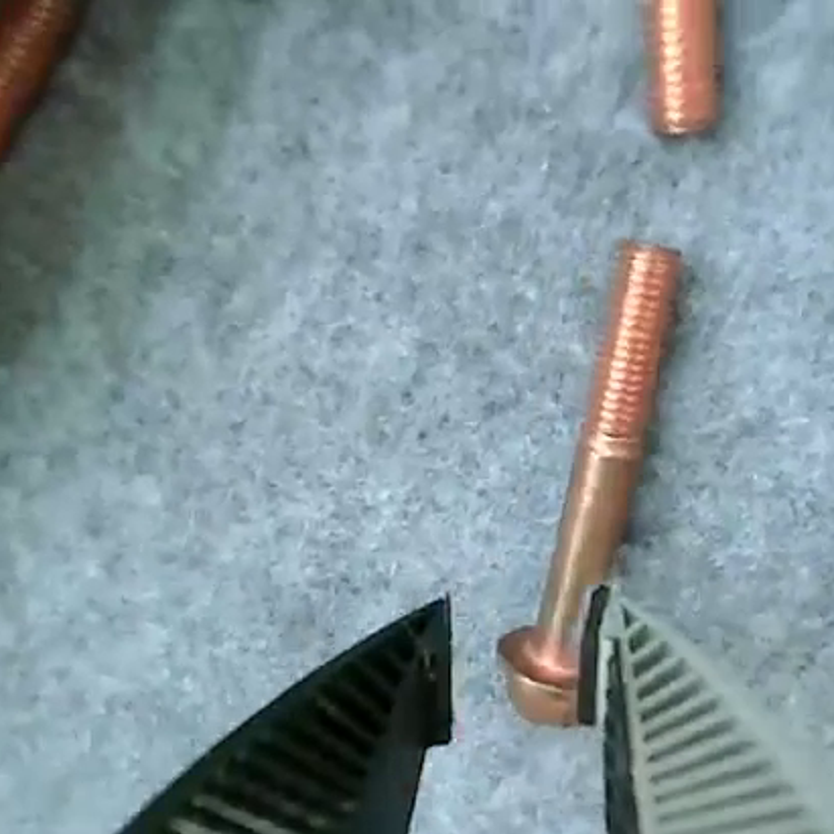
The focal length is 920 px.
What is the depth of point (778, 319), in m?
0.132
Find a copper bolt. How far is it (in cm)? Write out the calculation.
Pixel: (595, 477)
Endpoints: (528, 720), (653, 247)
Size in pixels = √((653 − 528)² + (720 − 247)²) = 489 px
True size ≈ 7.7 cm
Depth = focal length × true size ÷ size in pixels = 920 × 7.7 ÷ 489 = 14.5 cm
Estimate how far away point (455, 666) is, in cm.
15.9
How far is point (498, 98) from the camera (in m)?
0.122
